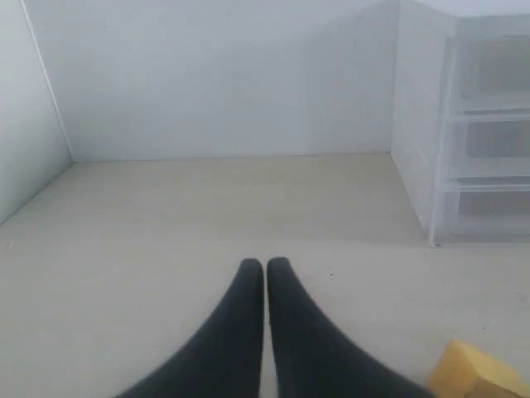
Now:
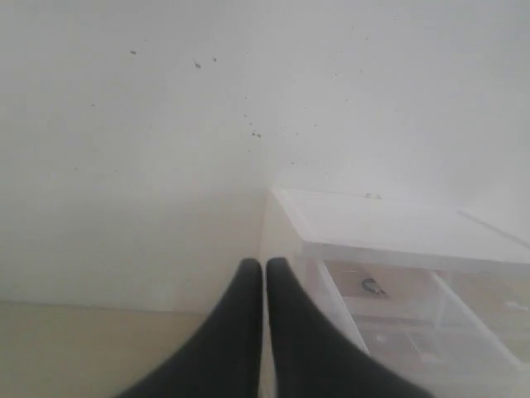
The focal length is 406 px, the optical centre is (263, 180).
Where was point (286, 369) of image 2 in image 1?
on the gripper
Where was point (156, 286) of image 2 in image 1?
[292, 130]
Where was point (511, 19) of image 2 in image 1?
out of view
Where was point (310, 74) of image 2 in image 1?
out of view
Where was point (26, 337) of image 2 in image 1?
[187, 183]
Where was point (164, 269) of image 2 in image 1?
[296, 111]
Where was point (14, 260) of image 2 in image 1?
[162, 121]
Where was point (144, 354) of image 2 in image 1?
[291, 188]
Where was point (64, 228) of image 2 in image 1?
[196, 83]
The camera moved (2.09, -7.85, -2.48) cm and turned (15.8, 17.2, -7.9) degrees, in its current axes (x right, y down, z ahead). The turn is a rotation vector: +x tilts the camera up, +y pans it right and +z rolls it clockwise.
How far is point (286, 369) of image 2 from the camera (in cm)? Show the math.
Match in image 1: it moves with the camera, so can't triangulate
Depth ≈ 6.4 cm
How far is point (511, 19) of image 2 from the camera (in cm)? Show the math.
Match in image 1: out of view, so can't triangulate
Depth ≈ 63.6 cm
